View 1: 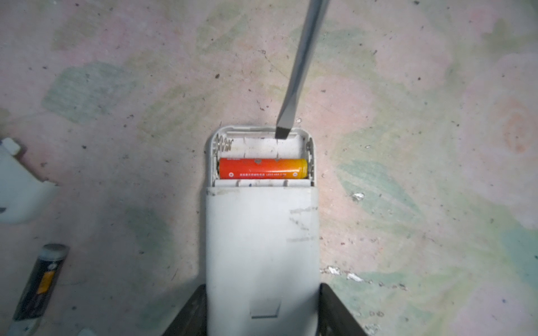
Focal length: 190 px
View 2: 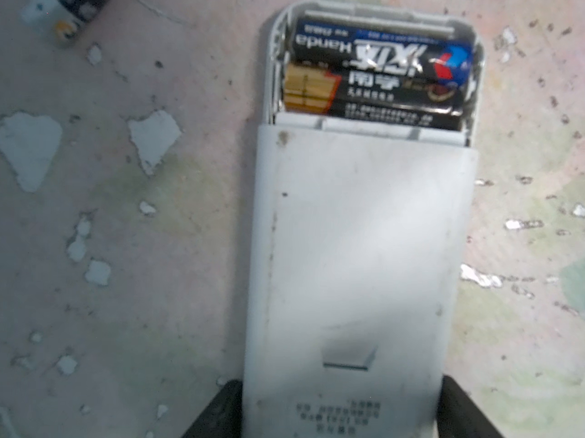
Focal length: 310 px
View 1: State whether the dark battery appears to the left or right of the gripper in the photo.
left
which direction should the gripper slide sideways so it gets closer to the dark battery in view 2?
right
